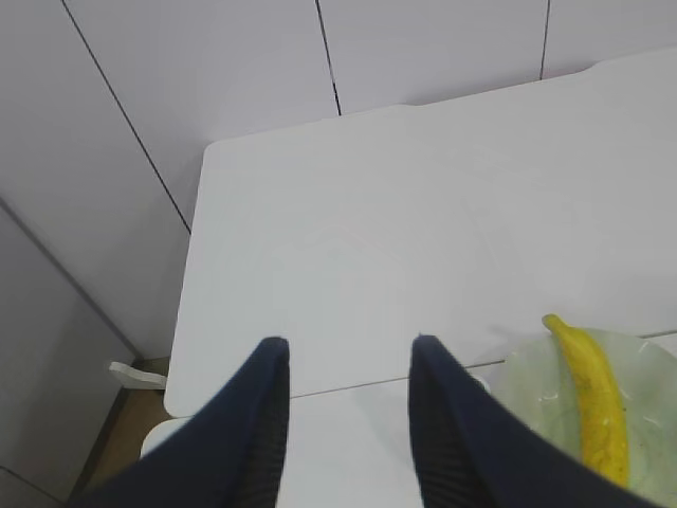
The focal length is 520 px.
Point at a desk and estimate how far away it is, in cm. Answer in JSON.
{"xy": [350, 242], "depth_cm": 80.5}
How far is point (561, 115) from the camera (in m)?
0.93
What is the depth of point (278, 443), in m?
0.11
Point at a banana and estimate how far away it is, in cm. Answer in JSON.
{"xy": [595, 397], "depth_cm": 52.7}
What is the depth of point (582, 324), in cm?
63.4
